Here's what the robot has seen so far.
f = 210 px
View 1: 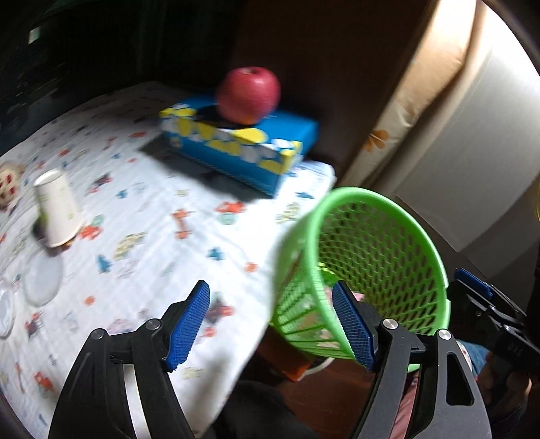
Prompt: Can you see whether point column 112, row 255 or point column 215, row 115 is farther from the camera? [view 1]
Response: point column 215, row 115

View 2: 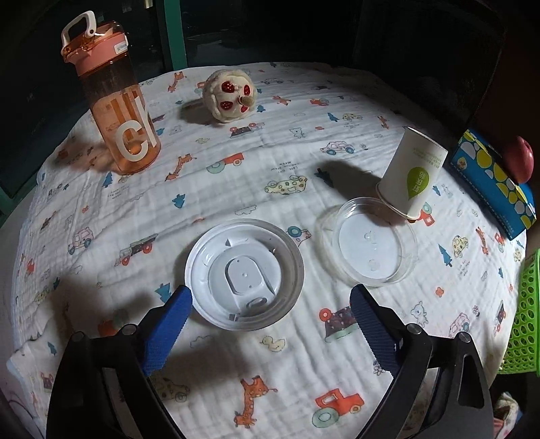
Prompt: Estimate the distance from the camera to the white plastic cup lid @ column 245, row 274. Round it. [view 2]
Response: 17 centimeters

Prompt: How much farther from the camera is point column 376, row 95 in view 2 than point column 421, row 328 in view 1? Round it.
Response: 18 centimeters

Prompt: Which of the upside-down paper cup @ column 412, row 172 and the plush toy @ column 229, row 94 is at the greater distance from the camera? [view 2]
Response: the plush toy

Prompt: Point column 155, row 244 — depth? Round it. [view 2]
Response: 19 centimeters

